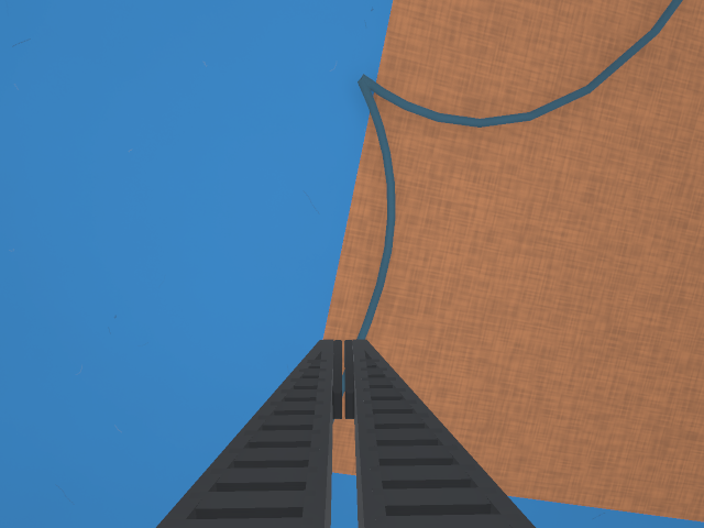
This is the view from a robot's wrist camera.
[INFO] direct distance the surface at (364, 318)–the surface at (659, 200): 16.7 cm.
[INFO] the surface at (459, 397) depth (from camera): 24.7 cm.
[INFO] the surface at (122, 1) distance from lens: 20.6 cm.
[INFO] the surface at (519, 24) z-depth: 22.5 cm.
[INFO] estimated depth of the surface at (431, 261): 23.6 cm.
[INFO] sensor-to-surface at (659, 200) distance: 24.5 cm.
